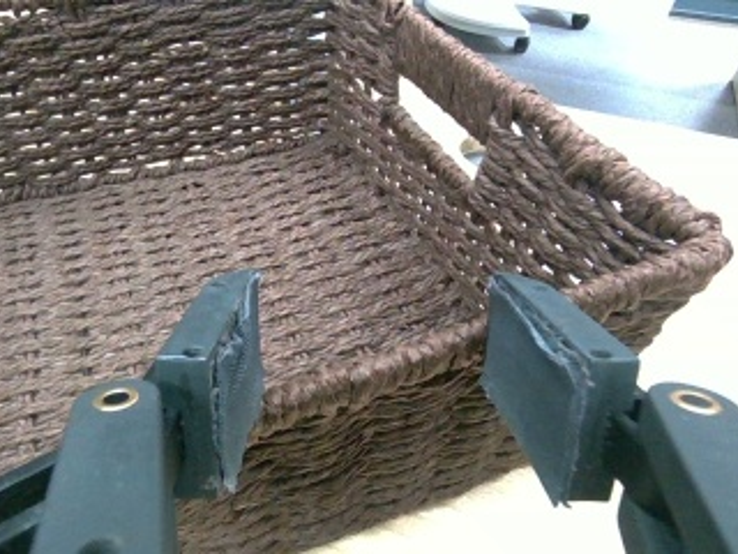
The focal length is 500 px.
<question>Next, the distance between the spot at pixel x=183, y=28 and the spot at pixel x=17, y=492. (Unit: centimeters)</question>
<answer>29.3 centimetres</answer>
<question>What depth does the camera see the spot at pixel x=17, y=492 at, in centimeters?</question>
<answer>5.8 centimetres</answer>
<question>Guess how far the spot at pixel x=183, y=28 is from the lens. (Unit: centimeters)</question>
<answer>28.6 centimetres</answer>
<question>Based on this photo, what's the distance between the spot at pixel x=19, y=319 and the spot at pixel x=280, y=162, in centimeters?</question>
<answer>18.2 centimetres</answer>
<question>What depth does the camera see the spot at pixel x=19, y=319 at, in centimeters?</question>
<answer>24.3 centimetres</answer>
